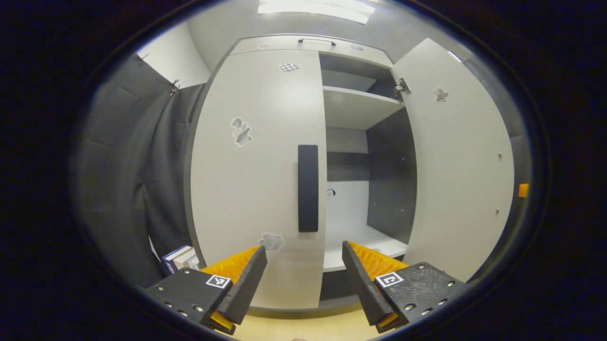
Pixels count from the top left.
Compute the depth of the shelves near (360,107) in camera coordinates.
36.2 cm
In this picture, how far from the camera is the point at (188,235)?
63.1 cm
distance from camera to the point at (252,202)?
23.4 cm
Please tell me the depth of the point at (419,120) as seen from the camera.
25.9 cm
